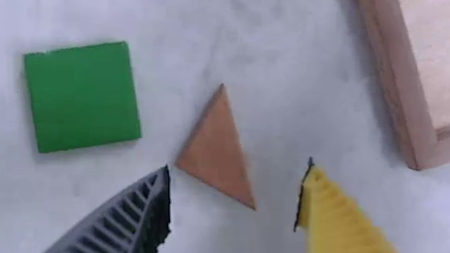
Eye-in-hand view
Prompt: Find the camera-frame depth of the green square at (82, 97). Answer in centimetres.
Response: 14.0 centimetres.

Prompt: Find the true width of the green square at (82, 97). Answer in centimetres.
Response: Best guess: 3.5 centimetres.

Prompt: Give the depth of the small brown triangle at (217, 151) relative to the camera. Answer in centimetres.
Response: Estimated at 14.8 centimetres.

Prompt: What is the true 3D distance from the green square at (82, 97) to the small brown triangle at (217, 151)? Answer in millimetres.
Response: That's roughly 51 millimetres.

